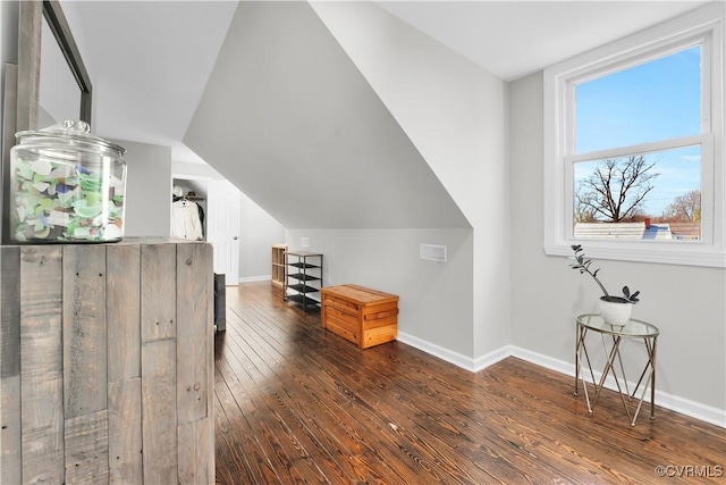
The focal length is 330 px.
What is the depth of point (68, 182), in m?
0.773
